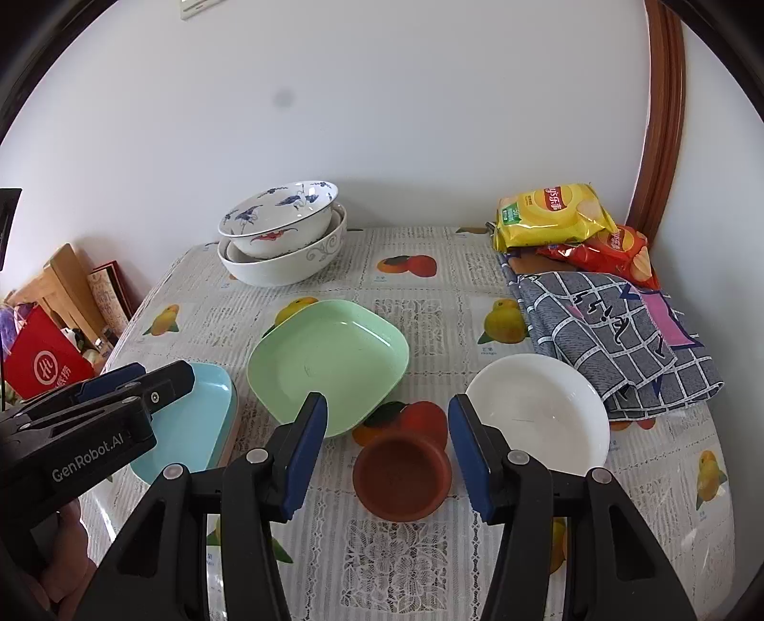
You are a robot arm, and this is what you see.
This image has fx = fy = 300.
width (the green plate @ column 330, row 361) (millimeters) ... 150
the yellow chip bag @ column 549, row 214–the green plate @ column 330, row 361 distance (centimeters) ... 35.2
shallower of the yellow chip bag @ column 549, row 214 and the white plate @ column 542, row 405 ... white plate
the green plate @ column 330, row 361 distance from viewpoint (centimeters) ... 30.6
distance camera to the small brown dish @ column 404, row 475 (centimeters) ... 20.7
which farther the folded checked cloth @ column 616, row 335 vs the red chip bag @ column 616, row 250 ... red chip bag
